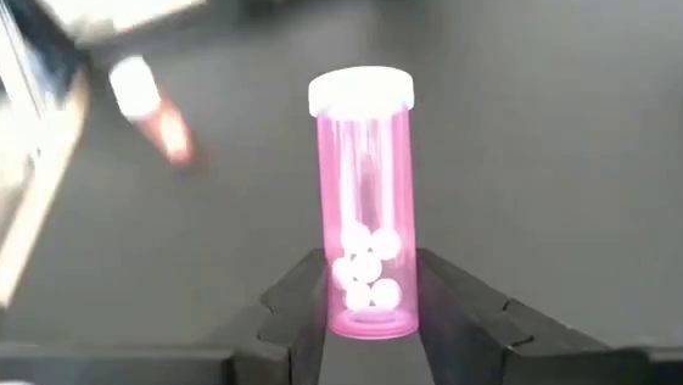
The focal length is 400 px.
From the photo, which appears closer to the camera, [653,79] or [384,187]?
[384,187]

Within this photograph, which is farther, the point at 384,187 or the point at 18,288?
the point at 18,288

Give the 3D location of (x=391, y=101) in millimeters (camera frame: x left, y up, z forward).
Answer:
(-12, 22, 96)

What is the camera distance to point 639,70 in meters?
0.233

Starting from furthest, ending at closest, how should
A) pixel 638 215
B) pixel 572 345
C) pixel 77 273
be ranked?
pixel 77 273
pixel 638 215
pixel 572 345

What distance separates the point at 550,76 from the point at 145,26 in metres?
0.374

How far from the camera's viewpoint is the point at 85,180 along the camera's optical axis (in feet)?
1.010

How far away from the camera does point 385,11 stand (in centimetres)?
32.8

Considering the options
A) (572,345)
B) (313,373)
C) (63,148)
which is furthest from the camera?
(63,148)

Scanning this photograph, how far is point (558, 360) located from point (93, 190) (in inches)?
13.16

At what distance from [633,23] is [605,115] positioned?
0.263ft

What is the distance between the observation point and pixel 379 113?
0.312 ft

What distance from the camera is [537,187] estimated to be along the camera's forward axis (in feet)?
0.687

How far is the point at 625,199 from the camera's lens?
7.65 inches

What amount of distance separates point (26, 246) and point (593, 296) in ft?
1.193

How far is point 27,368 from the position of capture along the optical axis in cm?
3.3

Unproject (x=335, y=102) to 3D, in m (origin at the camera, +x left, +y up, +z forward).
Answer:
(0.002, 0.022, 0.096)

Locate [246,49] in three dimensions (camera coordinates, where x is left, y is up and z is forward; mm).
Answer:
(85, 128, 350)

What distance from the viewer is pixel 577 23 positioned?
10.48 inches

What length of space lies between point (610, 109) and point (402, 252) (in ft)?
0.642

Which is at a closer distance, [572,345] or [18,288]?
[572,345]

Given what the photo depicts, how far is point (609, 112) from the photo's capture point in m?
0.223

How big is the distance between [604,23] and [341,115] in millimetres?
254
